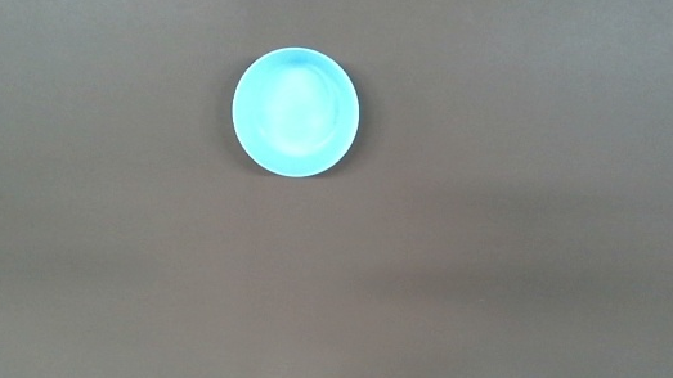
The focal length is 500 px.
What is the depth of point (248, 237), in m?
0.554
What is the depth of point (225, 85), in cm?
50.1
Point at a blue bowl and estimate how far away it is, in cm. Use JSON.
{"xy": [295, 111], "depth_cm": 50.7}
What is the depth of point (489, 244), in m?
0.560
